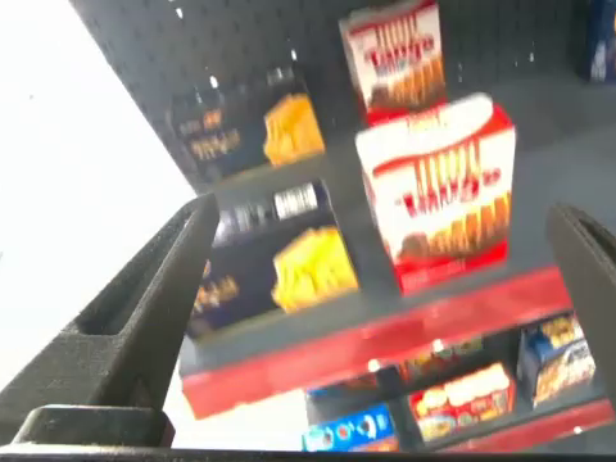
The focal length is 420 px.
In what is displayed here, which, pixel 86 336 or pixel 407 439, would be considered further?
pixel 407 439

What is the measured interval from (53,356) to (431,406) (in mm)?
591

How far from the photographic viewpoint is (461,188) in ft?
0.94

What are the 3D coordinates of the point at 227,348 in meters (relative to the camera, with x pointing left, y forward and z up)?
(0.067, 0.364, -0.100)

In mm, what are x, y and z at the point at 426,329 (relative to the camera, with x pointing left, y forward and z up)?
(-100, 343, -82)

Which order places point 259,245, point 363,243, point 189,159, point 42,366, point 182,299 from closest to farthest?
point 42,366, point 182,299, point 259,245, point 363,243, point 189,159

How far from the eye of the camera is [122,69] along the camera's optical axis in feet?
1.53

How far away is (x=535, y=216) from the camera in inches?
14.62

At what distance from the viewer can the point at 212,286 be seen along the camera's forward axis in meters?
0.33

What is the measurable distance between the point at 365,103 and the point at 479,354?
0.44 metres

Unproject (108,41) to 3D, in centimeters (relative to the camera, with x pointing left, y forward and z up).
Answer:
(20.1, 44.6, 19.2)

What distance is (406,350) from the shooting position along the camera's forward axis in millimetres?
357

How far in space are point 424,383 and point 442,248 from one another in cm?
42.5

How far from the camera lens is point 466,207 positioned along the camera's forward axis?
297 mm

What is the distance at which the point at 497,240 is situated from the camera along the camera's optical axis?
0.32 meters

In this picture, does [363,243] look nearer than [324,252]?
No

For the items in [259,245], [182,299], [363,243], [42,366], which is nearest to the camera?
[42,366]

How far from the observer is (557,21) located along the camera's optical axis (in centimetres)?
48.7

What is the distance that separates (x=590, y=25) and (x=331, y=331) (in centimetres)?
43.9

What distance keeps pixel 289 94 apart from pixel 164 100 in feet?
0.47

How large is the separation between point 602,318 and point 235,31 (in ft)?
1.49

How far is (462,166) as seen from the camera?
275 millimetres

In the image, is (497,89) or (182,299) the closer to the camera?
(182,299)
